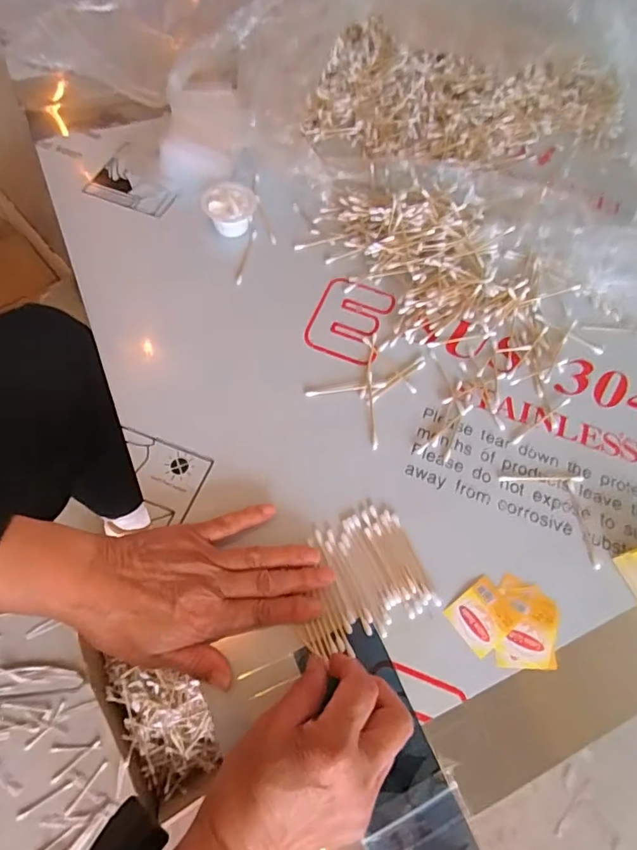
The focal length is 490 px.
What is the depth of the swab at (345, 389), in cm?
43.7
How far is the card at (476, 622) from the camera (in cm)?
36.0
